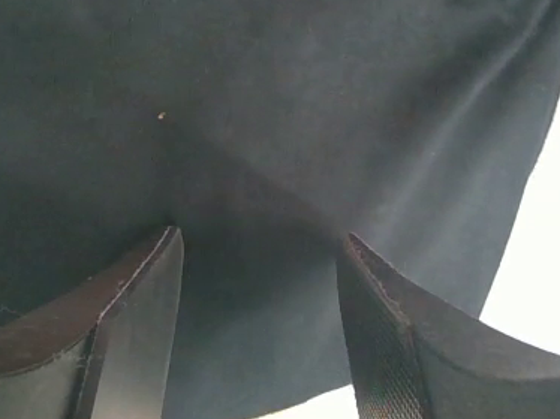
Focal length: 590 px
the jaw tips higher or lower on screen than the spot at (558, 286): higher
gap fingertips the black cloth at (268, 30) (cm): 5.4
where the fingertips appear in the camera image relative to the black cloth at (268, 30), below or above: below
